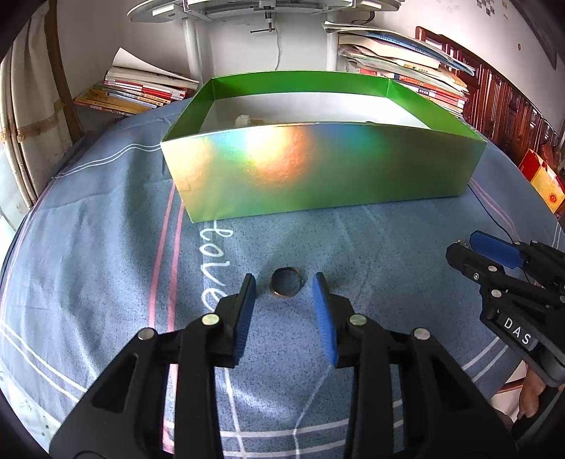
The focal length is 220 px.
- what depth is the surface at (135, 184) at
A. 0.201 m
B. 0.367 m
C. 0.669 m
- A
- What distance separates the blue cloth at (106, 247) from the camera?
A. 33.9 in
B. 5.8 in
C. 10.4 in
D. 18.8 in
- B
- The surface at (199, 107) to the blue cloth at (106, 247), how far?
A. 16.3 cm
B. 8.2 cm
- A
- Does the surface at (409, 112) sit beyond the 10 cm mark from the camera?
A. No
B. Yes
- B
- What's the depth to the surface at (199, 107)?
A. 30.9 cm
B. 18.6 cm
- B
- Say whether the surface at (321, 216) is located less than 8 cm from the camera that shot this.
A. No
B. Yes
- A
